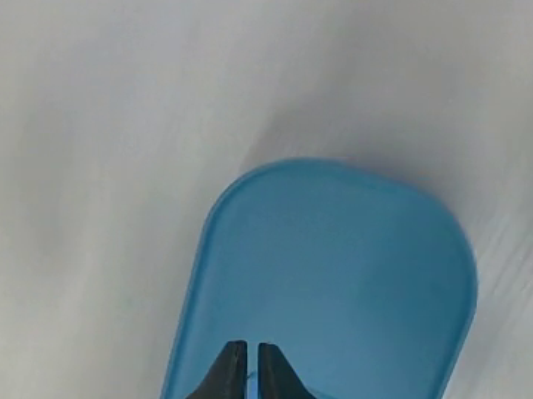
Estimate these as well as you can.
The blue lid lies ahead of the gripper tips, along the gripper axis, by 57 millimetres.
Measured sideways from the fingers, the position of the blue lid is 29 millimetres right.
